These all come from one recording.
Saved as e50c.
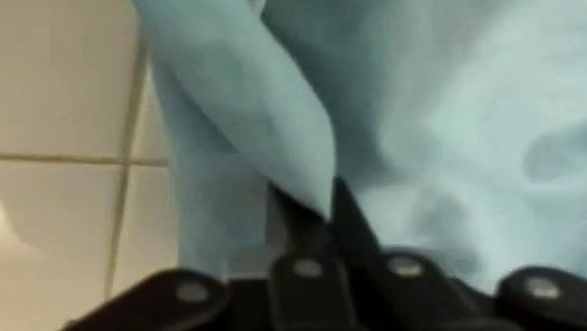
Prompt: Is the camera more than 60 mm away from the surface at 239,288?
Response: Yes

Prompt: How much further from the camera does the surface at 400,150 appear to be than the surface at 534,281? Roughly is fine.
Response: ~114 mm

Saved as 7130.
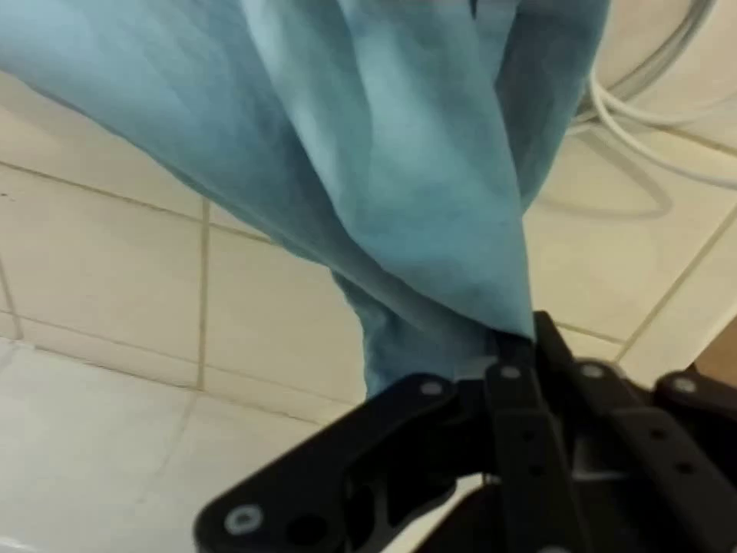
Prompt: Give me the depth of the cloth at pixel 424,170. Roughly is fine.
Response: ~147 mm

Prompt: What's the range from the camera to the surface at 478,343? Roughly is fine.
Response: ~157 mm

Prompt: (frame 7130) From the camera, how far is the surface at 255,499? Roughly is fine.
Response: ~91 mm

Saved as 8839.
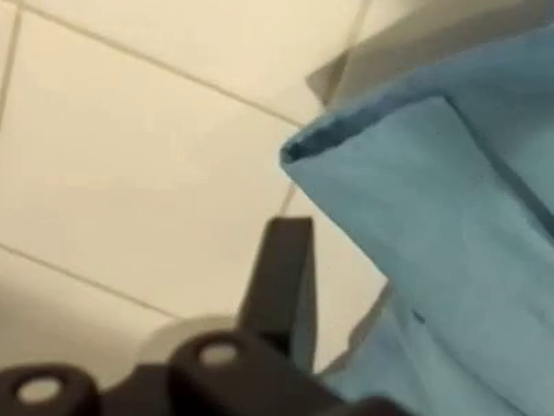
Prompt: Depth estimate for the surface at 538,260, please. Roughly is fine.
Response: ~286 mm

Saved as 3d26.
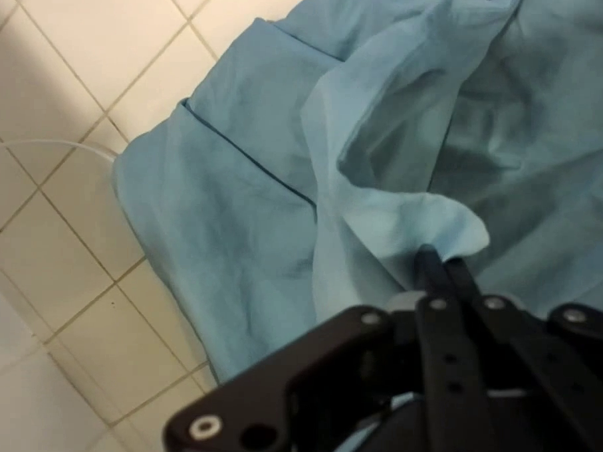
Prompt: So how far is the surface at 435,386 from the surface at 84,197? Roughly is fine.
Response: ~439 mm

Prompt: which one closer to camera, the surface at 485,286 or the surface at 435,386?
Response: The surface at 435,386

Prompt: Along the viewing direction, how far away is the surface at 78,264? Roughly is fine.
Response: ~492 mm

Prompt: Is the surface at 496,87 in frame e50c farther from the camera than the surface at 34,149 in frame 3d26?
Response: No

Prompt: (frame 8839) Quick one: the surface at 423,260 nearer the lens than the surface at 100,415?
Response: No

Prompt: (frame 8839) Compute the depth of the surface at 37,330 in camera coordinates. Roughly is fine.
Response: ~452 mm

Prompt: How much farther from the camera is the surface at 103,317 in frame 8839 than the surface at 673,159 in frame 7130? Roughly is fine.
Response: 217 mm

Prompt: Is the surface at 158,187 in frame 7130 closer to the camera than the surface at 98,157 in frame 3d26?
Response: Yes

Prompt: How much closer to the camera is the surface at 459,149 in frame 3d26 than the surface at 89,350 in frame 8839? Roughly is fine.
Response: 137 mm

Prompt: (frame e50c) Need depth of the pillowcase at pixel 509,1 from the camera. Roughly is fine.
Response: ~225 mm

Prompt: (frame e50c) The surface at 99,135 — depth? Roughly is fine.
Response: ~221 mm

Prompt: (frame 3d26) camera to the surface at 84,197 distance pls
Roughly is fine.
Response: ~464 mm

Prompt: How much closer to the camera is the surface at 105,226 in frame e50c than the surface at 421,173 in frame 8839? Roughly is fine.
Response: 39 mm

